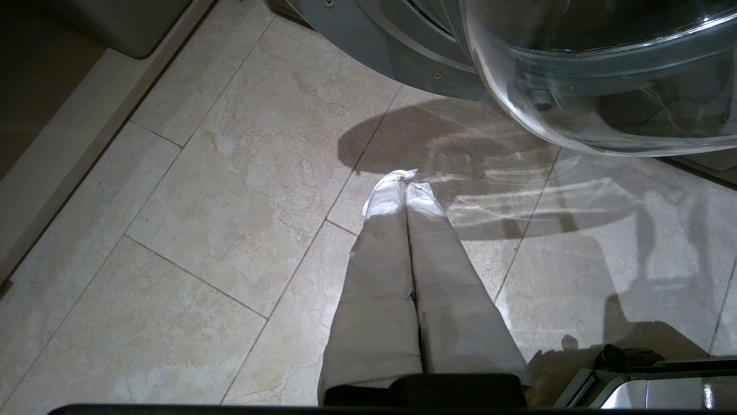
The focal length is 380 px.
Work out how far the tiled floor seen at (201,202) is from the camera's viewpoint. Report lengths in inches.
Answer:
29.0
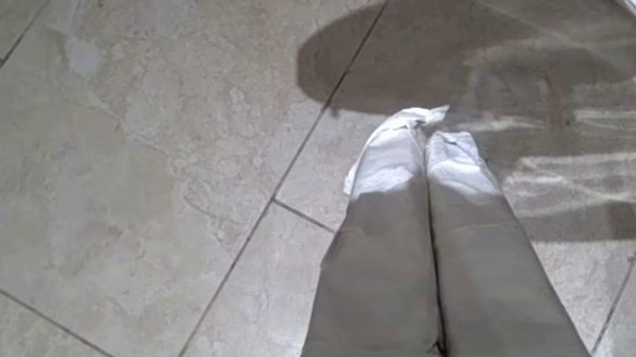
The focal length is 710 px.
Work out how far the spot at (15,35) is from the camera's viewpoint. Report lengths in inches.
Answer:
31.7
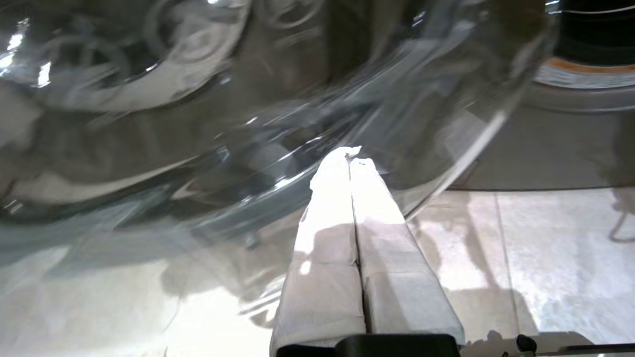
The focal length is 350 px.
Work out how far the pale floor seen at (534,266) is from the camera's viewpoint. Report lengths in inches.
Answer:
26.8
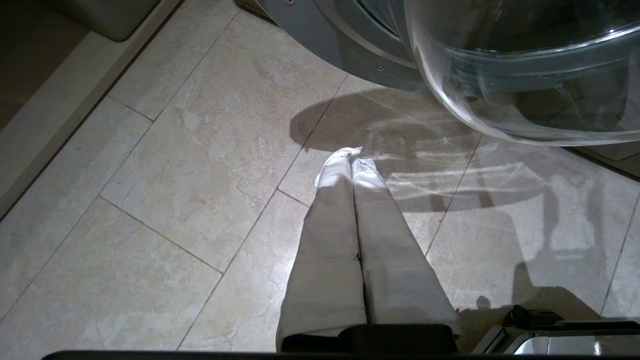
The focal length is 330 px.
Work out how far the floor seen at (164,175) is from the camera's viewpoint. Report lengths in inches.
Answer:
28.5
